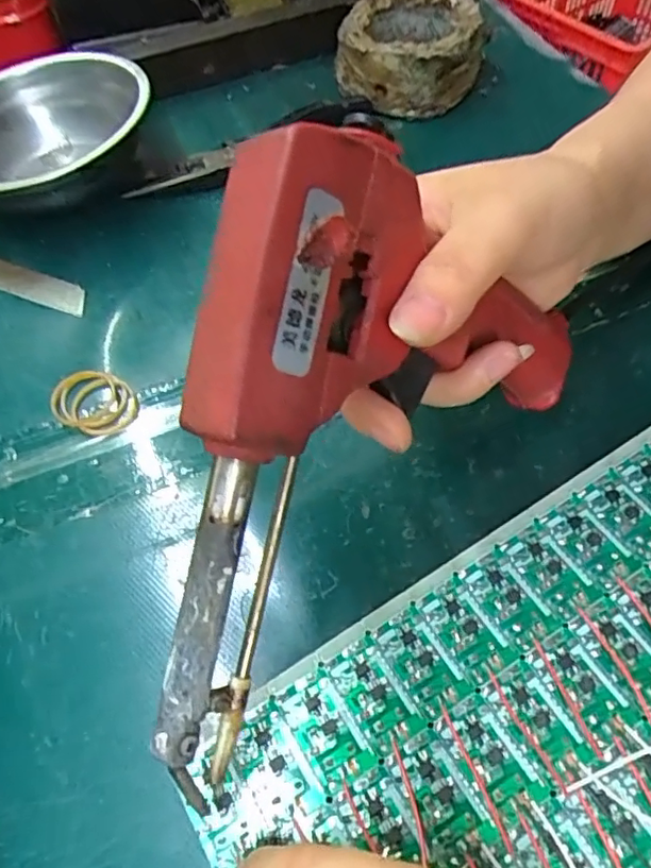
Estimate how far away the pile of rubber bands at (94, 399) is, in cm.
28.2
